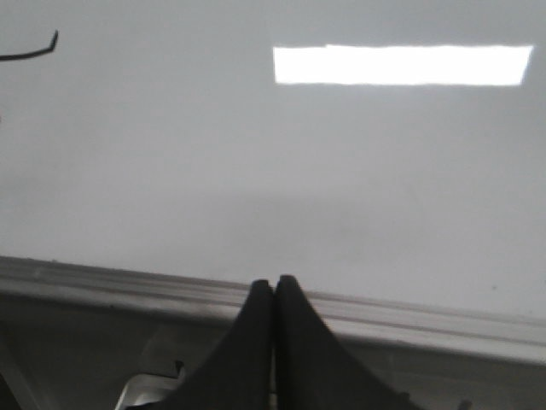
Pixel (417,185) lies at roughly 21 cm from the camera.
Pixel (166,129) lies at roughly 23 cm from the camera.
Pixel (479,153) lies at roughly 21 cm from the camera.
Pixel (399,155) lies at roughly 21 cm from the camera.
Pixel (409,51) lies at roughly 22 cm from the camera.
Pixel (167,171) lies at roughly 22 cm from the camera.
